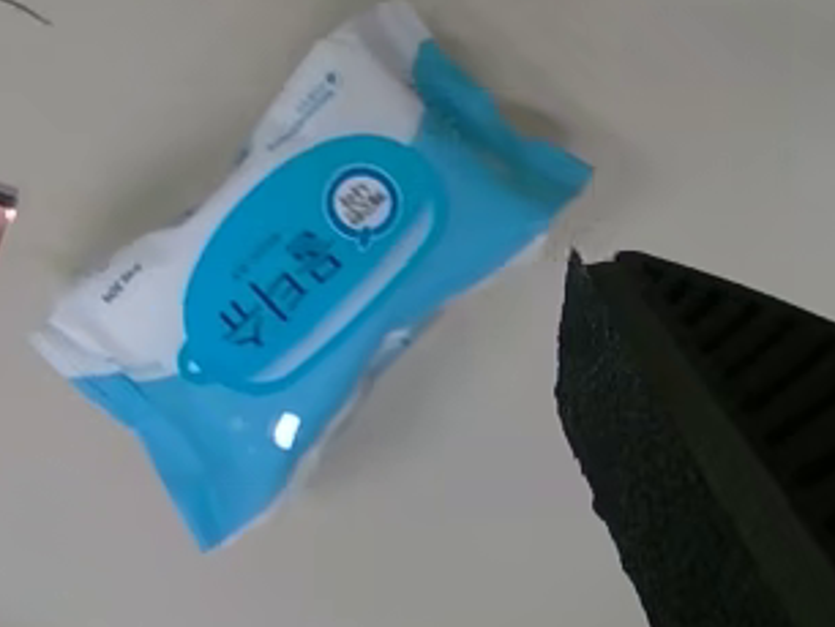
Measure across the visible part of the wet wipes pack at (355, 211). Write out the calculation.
True size ~ 14.3 cm
Endpoints: (133, 432), (482, 87)
Size in pixels = sqrt((482 - 133)**2 + (432 - 87)**2) = 491 px
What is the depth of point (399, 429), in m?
0.33
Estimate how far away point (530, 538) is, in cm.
31.9
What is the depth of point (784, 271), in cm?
31.8
